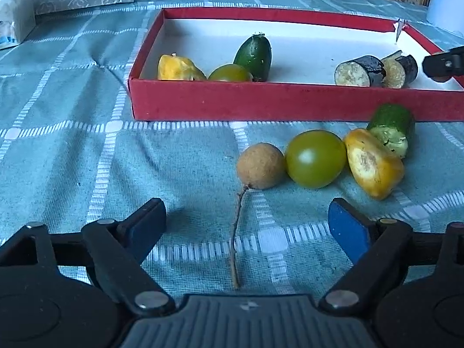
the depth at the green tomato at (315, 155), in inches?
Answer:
6.8 in.
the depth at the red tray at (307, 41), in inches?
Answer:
14.7 in.
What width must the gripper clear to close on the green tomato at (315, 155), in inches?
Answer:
1.3 in.
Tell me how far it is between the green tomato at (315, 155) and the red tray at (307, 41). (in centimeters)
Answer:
23.7 cm.
